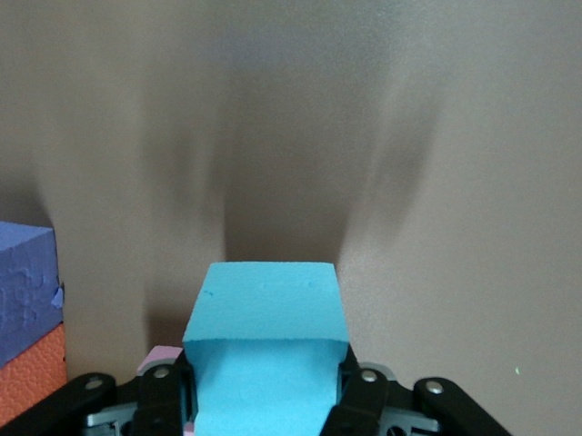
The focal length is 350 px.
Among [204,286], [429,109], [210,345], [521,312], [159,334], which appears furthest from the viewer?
[159,334]

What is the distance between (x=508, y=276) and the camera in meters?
0.189

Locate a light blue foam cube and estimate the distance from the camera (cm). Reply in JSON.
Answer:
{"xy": [265, 349], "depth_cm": 12.1}

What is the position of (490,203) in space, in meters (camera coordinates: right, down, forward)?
(0.101, -0.010, 0.179)

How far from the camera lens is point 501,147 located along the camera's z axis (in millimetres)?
172

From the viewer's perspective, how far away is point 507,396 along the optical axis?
209mm

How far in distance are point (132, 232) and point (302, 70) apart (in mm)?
128

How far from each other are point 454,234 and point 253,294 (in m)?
0.112

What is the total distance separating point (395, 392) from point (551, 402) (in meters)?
0.163

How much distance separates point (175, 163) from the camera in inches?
7.36

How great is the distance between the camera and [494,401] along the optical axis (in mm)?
211

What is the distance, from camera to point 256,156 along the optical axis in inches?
7.18

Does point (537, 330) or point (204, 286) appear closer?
point (204, 286)

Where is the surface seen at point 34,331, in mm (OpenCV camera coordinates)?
(-148, 63, 199)

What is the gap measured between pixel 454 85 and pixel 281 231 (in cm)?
11.1

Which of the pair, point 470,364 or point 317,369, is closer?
point 317,369

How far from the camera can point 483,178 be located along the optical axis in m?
0.176

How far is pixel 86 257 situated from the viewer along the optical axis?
0.207 metres
